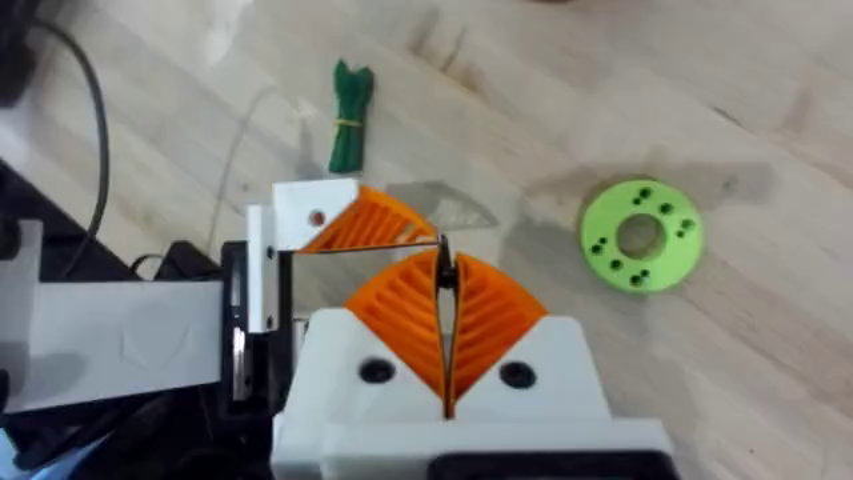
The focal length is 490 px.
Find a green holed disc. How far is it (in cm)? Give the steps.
Location: (647, 272)
Edge pixels: (643, 180), (643, 292)
Size in the image = 292 − 180 = 112 px
Actual size ≈ 8.8 cm
Depth = focal length × actual size / size in the image = 490 × 8.8 / 112 = 38.5 cm
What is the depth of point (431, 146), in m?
0.439
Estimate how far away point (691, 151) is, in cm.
38.3
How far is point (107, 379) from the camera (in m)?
0.227
